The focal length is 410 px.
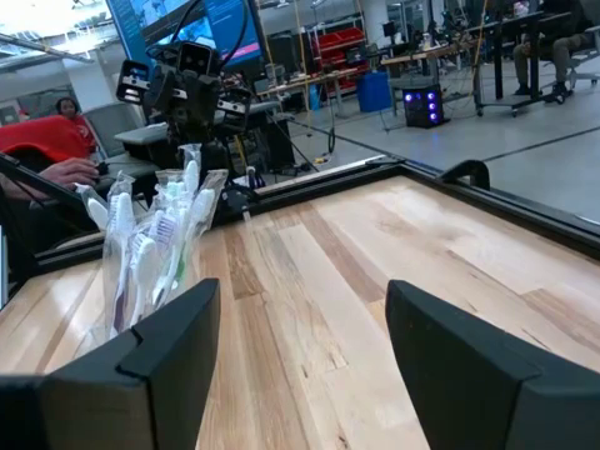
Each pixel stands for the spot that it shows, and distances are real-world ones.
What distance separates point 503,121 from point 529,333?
15.884 ft

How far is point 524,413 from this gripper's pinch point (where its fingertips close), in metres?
0.059

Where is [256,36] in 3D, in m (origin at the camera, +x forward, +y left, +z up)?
(1.062, 0.116, 0.497)

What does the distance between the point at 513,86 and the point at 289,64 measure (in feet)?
9.285

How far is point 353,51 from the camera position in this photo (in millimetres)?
5600

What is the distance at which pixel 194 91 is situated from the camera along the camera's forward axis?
0.512 m

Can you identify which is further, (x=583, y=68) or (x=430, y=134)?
(x=583, y=68)

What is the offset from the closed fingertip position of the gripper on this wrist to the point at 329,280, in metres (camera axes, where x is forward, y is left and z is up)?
(0.375, -0.033, -0.047)

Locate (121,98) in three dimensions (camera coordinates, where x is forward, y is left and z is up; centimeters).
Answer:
(53.5, 24.5, 17.4)

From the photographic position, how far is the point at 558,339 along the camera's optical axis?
13.16 inches

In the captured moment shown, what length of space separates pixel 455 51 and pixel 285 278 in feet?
17.622

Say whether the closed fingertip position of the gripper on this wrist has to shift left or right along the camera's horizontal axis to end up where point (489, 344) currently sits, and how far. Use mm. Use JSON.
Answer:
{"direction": "right", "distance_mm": 31}

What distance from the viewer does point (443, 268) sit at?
464 mm

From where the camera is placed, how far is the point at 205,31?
116.3 cm

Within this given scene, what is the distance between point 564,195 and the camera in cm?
263.6

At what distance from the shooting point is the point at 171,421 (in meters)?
0.068

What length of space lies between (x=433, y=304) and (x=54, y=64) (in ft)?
17.960

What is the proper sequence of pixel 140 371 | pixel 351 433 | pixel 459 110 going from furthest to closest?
pixel 459 110, pixel 351 433, pixel 140 371

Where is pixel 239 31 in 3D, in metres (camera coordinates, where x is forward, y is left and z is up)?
(1.035, 0.158, 0.499)

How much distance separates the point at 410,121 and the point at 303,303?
5.284m

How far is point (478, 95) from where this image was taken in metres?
5.181

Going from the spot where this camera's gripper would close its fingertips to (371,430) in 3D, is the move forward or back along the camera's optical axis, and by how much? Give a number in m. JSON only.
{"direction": "forward", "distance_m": 0.174}

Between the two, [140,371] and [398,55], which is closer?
[140,371]

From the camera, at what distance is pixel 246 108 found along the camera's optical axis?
0.572 metres

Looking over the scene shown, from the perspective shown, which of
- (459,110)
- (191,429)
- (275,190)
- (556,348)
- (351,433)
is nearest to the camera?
(191,429)

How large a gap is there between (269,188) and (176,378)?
790mm

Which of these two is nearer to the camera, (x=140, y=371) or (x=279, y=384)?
(x=140, y=371)
